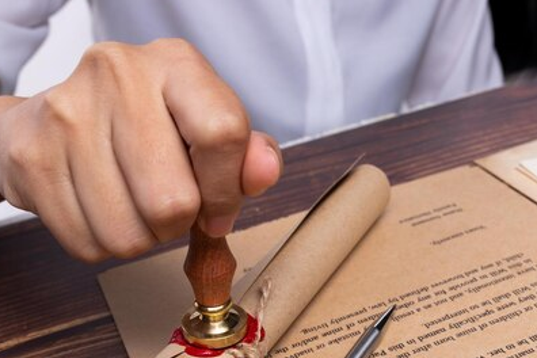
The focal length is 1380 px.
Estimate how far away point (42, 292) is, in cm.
66.0
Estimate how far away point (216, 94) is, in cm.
52.3
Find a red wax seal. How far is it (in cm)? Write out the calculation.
Pixel: (216, 351)
Opposite edges: (170, 342), (265, 332)
Apparent size = √((265 - 170)² + (342 - 332)²) = 96 px
Real size ≈ 3.9 cm
Depth = focal length × real size / apparent size = 1380 × 3.9 / 96 = 56.1 cm
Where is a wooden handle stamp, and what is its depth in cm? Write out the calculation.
Pixel: (212, 293)
Opposite edges: (197, 225), (217, 347)
Apparent size = √((217 - 197)² + (347 - 225)²) = 124 px
Real size ≈ 5.0 cm
Depth = focal length × real size / apparent size = 1380 × 5.0 / 124 = 55.6 cm
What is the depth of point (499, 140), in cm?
77.7
